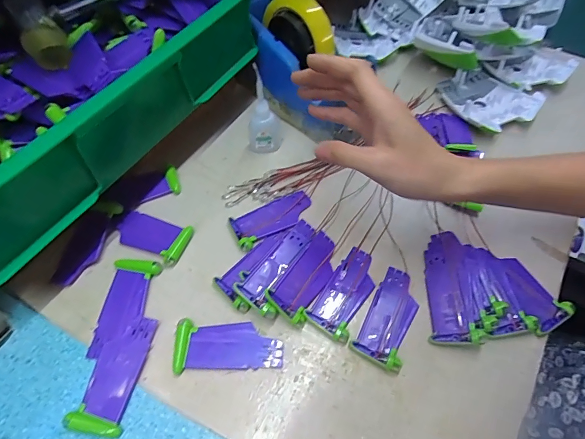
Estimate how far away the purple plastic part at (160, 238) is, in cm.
36.6
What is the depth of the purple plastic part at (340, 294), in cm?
33.7
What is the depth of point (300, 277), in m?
0.336
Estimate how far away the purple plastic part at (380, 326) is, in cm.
32.5
